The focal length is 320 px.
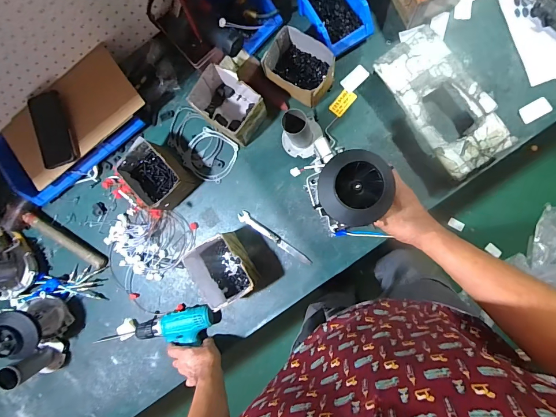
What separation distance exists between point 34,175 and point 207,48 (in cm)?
52.2

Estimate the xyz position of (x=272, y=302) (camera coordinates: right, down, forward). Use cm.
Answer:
(-1.2, 22.5, 77.0)

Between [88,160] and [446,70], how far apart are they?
85.1cm

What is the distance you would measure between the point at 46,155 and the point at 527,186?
1.730 metres

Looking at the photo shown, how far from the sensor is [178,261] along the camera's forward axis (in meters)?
0.805

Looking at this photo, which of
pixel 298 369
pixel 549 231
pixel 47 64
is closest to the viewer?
pixel 298 369

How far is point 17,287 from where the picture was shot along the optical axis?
78.5 centimetres

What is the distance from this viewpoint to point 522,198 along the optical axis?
1.349 metres

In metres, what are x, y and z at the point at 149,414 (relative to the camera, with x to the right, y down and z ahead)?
(-0.592, 0.959, 1.516)

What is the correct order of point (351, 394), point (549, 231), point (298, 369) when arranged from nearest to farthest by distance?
point (351, 394)
point (298, 369)
point (549, 231)

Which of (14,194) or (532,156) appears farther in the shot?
(532,156)

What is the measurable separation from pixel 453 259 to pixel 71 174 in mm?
844

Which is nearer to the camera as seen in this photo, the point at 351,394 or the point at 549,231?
the point at 351,394

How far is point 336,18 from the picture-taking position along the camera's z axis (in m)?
0.753

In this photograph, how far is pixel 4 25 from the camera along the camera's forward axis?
61.7cm

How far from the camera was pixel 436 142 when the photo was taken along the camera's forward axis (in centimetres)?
66.5

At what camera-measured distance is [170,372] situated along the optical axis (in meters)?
0.807

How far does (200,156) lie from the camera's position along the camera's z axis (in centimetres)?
80.9

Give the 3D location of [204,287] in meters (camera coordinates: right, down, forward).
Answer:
(-0.166, 0.181, 0.741)

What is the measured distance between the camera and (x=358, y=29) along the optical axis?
0.726m

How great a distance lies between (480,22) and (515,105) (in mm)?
209

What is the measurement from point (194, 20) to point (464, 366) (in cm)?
79.6
